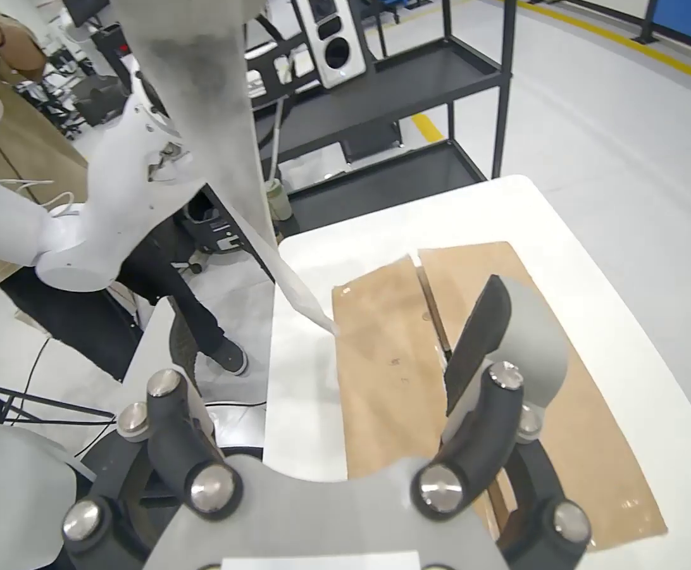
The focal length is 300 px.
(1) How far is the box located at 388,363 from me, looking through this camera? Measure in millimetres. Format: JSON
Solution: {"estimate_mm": 337}
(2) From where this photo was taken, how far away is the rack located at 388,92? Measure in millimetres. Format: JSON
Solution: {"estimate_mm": 777}
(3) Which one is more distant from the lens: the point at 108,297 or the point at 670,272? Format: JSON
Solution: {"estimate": "point at 670,272"}
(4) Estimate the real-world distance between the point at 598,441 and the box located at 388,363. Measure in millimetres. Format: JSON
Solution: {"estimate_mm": 190}
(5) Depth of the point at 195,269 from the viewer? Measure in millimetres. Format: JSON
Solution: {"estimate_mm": 1650}
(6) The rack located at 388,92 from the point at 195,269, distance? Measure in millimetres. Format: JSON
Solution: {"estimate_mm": 1353}
